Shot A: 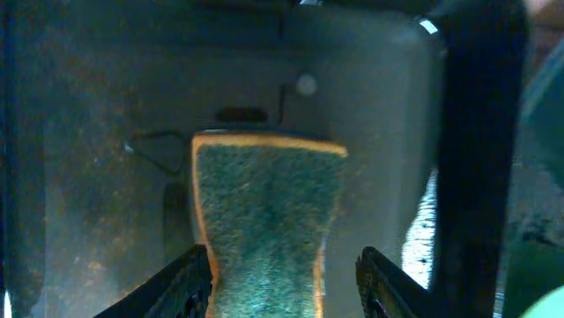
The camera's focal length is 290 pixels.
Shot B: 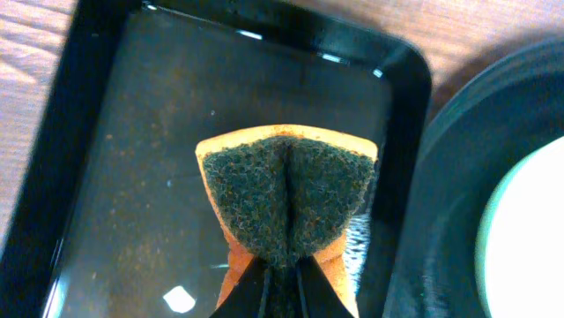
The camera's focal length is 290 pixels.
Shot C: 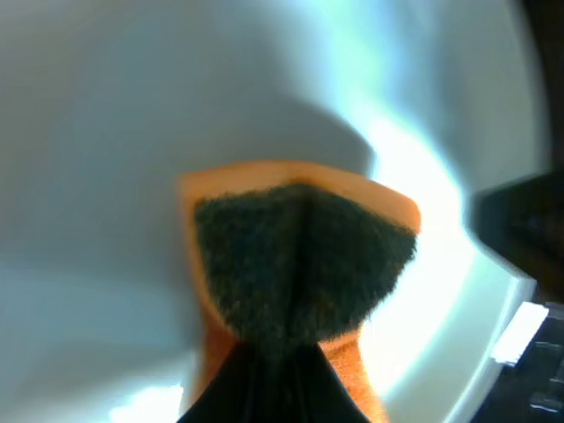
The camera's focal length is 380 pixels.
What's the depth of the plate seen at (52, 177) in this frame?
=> About 8 cm
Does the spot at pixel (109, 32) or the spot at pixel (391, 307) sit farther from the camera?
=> The spot at pixel (391, 307)
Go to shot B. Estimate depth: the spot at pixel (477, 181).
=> About 20 cm
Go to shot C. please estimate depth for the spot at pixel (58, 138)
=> About 8 cm
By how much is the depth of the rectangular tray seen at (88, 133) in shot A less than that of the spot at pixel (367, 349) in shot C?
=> 2 cm
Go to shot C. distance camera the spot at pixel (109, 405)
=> About 10 cm
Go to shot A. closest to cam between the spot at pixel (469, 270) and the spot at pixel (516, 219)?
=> The spot at pixel (469, 270)
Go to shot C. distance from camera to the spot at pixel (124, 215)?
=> About 9 cm
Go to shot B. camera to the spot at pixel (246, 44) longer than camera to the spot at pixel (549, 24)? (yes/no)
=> No
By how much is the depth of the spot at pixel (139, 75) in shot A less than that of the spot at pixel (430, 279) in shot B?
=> 9 cm
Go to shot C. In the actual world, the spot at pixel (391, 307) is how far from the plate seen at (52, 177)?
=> About 11 cm
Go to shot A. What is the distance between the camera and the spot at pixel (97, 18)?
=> About 11 cm
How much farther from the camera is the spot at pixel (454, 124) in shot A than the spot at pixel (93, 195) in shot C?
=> 4 cm
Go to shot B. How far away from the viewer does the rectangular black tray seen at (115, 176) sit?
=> About 17 cm
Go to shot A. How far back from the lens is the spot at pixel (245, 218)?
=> About 9 cm
